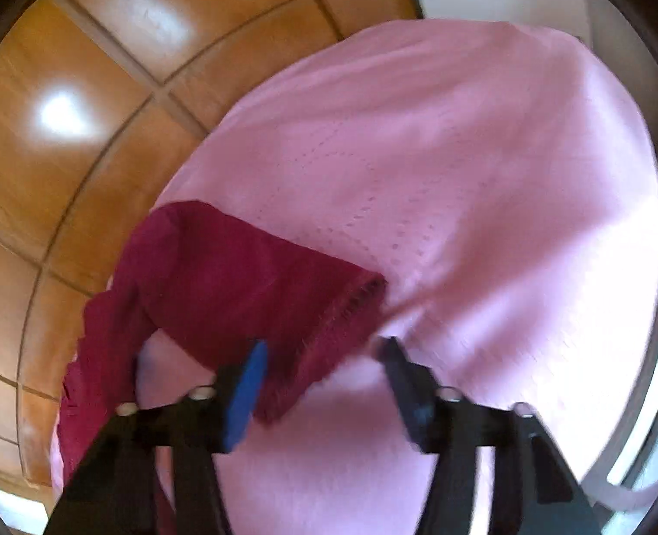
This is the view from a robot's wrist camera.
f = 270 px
The distance between the camera and the point at (277, 471) comes out to 0.11 m.
In this image, the depth of the point at (377, 96) is roughly 0.21 m.
Of the point at (209, 437) and the point at (394, 261), the lower depth value goes to the point at (209, 437).
As far as I can tell, the point at (328, 185) is 0.18 m from the camera.
In the real scene, the point at (262, 131) and the point at (377, 96) are separated by 0.13 m, point to point.
Relative to the camera, the point at (262, 131) sits at a depth of 0.27 m.
From the lens, the point at (433, 307) is about 0.12 m away.
